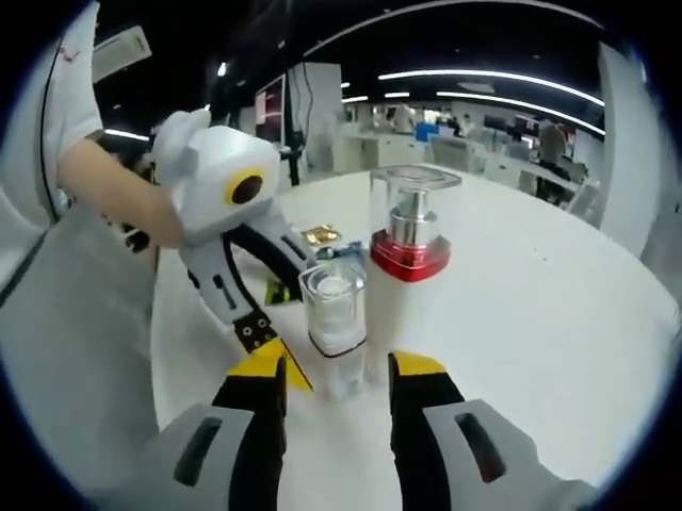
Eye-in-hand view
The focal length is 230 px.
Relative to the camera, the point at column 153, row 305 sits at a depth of 261 mm.
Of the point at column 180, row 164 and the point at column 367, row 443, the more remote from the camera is the point at column 367, row 443.
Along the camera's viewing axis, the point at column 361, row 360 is 131 mm out.
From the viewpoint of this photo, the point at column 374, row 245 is 120 mm away.
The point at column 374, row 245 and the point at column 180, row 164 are 122 mm apart.
